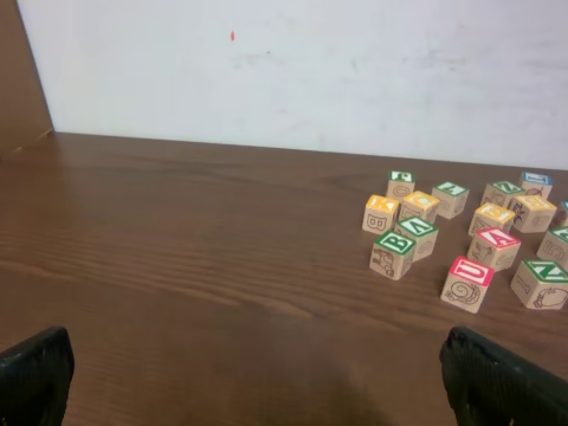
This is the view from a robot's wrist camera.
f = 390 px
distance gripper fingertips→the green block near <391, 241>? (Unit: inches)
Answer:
It's 11.4 inches.
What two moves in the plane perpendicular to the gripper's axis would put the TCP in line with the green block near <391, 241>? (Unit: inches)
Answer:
Move 5.0 inches to the right and 4.3 inches down.
